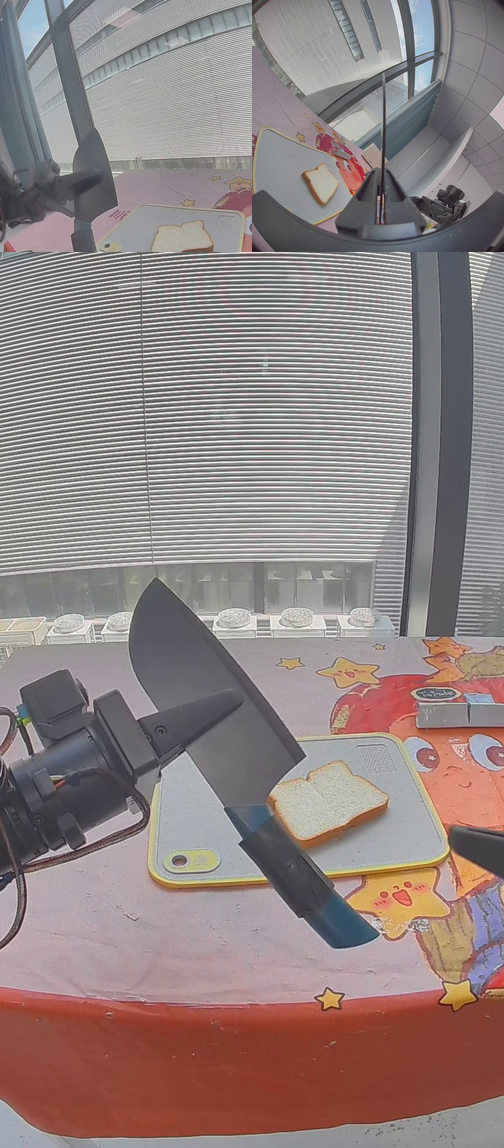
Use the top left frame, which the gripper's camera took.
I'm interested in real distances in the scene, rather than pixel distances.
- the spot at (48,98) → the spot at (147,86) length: 123 cm
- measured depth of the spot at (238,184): 41 cm
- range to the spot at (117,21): 117 cm
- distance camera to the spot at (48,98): 188 cm
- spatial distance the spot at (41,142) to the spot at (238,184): 185 cm
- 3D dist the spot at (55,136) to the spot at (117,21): 139 cm
